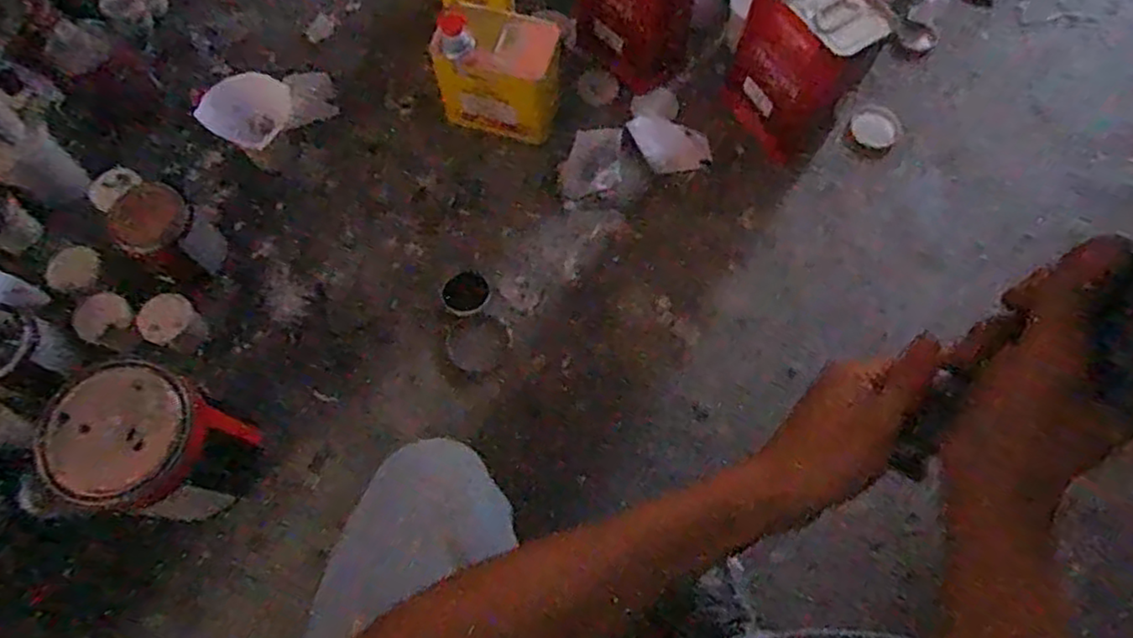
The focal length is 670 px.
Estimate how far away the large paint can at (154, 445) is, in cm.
75.3
